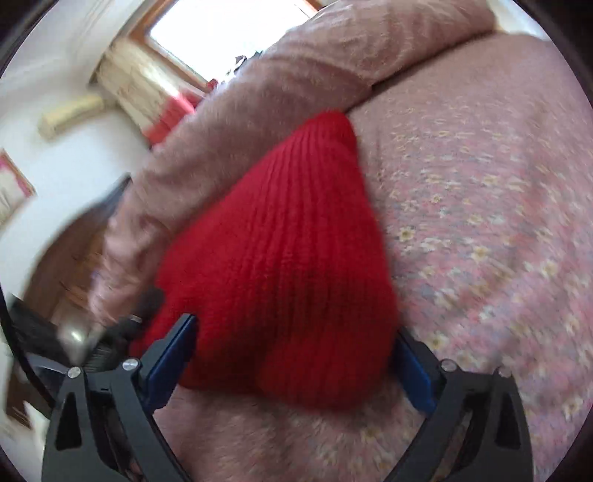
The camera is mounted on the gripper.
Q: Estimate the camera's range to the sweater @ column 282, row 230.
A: About 3.7 in
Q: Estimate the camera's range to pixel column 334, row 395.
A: About 3.0 in
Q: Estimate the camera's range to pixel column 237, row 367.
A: About 3.8 in
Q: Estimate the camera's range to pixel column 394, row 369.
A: About 3.3 in
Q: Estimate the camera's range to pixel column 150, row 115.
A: About 65.1 in
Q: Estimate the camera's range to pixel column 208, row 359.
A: About 3.7 in
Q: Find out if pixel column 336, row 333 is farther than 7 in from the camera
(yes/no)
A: No
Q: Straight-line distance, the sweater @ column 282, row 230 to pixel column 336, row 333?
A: About 1.8 in
